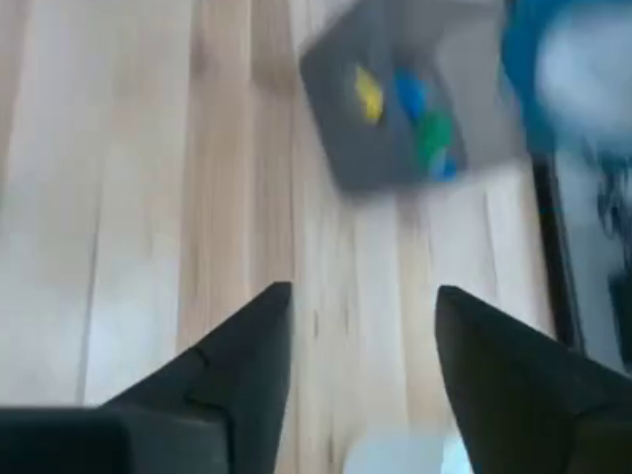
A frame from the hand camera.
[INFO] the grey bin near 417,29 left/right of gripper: right
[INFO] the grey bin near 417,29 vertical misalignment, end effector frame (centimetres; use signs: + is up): 5.0
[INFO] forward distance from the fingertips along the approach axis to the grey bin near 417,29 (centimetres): 36.8
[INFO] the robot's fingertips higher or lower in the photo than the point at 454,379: higher
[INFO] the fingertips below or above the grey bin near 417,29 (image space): below
